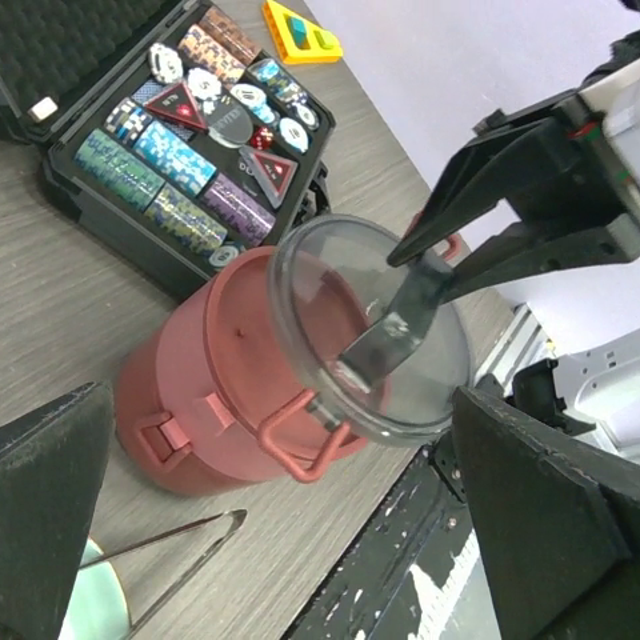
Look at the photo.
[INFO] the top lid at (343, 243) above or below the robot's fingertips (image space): Above
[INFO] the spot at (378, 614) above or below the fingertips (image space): Below
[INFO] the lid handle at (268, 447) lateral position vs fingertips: Left: 0.9 cm
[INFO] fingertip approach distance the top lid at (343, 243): 16.2 cm
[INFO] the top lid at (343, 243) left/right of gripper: Right
